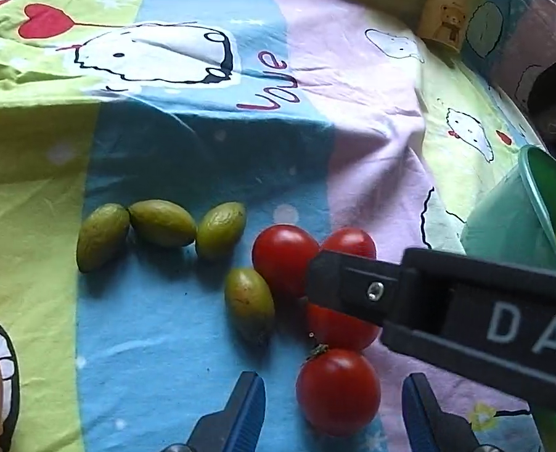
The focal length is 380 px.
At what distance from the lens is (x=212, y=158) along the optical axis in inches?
6.64

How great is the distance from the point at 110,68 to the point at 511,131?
0.515m

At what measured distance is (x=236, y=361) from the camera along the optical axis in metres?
0.139

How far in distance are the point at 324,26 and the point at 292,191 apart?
21.3 centimetres

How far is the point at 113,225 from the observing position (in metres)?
0.135

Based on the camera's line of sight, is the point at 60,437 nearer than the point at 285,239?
Yes

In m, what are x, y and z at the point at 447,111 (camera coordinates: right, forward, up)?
(0.166, 0.348, 0.123)

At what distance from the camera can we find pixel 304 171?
194mm

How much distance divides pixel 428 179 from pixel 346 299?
133 mm

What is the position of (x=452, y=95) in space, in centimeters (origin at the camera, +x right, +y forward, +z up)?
(18.7, 37.7, 15.4)

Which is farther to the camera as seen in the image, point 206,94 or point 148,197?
point 206,94

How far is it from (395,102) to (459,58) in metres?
0.374

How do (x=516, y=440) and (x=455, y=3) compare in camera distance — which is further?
(x=455, y=3)

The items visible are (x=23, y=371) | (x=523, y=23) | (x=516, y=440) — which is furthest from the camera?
(x=523, y=23)

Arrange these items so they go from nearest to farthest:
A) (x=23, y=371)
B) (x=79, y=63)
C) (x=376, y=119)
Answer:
(x=23, y=371)
(x=79, y=63)
(x=376, y=119)

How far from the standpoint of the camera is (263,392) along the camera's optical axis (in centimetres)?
11.0

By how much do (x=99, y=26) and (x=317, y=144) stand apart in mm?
176

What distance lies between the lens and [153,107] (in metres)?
0.153

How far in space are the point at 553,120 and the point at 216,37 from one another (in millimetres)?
703

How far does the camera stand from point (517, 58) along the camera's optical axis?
0.576 m

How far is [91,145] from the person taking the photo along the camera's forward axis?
5.74 inches

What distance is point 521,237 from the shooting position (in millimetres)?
156

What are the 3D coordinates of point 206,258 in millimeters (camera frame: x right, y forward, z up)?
(-29, 152, -12)
